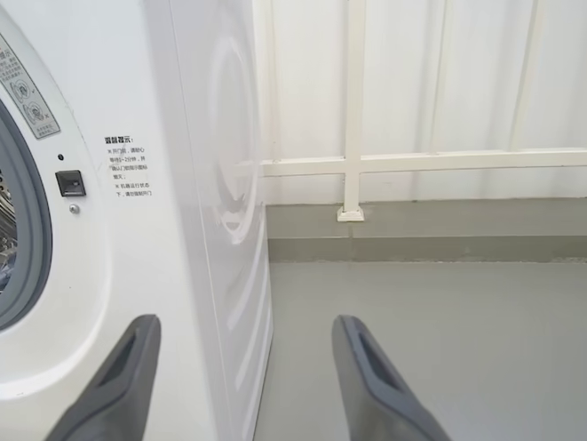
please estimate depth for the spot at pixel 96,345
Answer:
0.376 m
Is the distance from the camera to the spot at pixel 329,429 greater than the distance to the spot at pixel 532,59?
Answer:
nope
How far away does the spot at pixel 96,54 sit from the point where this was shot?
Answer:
0.280 m
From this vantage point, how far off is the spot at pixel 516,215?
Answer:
1.193 m
